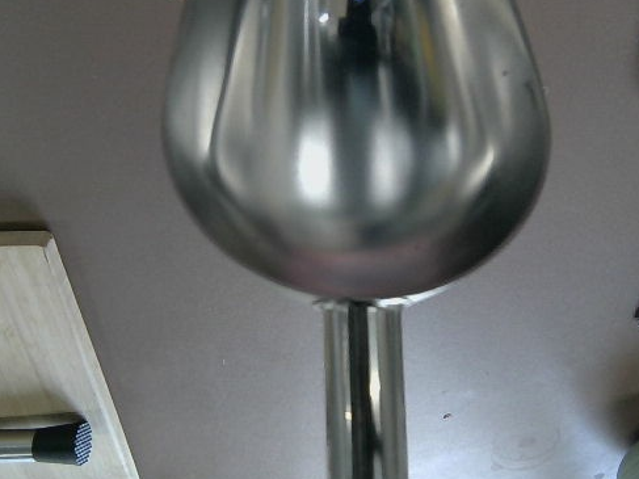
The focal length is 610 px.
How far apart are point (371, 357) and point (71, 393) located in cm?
39.8

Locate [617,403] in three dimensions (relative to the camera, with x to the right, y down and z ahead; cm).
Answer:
(24.7, 13.6, 50.5)

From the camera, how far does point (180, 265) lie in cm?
39.5

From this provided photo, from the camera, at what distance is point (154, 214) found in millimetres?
369

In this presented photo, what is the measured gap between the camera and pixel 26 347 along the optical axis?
0.412 m

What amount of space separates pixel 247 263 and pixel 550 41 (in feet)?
0.829

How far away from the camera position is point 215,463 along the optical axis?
21.07 inches

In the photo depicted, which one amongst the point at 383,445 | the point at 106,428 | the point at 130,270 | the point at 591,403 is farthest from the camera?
the point at 591,403

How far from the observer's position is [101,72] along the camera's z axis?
1.031ft

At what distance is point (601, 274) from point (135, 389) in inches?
13.81

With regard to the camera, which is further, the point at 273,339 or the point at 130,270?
the point at 273,339

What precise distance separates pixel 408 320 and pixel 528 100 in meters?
0.318

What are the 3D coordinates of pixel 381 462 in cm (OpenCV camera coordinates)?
(1.0, 3.8, 10.3)

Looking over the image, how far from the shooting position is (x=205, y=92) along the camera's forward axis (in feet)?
0.416

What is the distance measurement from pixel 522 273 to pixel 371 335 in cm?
32.8

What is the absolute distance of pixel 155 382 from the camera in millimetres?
465

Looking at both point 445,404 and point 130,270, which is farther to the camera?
point 445,404

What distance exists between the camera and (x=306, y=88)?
4.58 inches

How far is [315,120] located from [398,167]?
1.8cm

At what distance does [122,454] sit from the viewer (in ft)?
1.637

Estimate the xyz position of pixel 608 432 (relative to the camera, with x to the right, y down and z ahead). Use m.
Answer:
(0.251, 0.168, 0.529)

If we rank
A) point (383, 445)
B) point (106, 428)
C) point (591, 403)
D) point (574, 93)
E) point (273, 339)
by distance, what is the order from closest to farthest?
1. point (383, 445)
2. point (574, 93)
3. point (273, 339)
4. point (106, 428)
5. point (591, 403)

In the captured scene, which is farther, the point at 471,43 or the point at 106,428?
the point at 106,428
